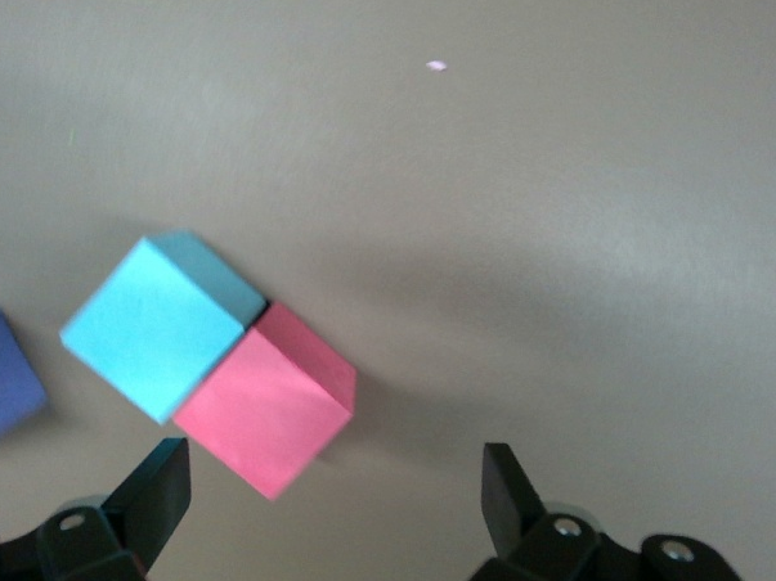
Would packing the light blue foam cube at (174, 309) away shrink the tally of items left of the gripper in the camera's view?
=> Yes
Taking the top-left corner as the origin, which would have the maximum y pixel coordinate, the pinkish-red block at (277, 399) or the light blue foam cube at (174, 309)?
=> The pinkish-red block
